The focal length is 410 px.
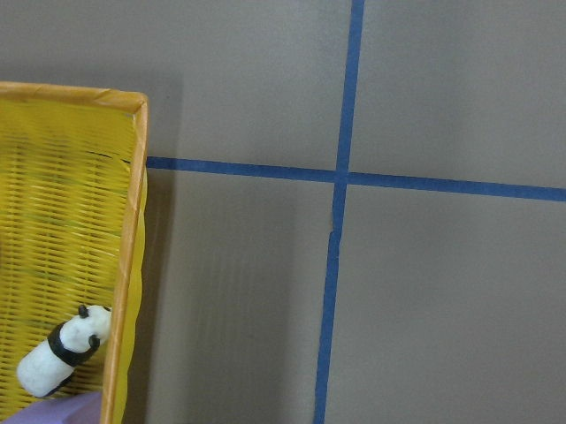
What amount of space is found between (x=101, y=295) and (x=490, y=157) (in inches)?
13.40

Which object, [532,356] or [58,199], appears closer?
[532,356]

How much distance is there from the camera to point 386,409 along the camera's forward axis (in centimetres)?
33.1

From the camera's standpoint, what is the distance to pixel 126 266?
0.279 m

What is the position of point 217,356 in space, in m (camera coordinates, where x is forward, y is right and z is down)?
(0.344, -0.056, 0.123)

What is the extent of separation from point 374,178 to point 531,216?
0.126 metres

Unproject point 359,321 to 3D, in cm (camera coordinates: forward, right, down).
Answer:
(33.4, 6.2, 9.1)

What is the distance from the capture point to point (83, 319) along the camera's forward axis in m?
0.302

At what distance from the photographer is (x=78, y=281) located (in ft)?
1.144

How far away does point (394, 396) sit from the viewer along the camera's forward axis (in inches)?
13.00

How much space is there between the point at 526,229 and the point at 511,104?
10.0 centimetres

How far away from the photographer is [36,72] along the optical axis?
0.368 metres

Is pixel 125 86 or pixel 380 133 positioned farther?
pixel 125 86

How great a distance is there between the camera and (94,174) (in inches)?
13.73

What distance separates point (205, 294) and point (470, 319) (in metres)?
0.217

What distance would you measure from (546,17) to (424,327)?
0.875ft

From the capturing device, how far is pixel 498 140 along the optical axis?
12.85 inches

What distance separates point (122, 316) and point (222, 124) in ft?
0.562

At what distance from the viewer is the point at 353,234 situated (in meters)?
0.336

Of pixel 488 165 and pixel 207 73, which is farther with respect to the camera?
pixel 207 73

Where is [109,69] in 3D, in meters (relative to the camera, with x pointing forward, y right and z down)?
(0.360, -0.154, -0.125)
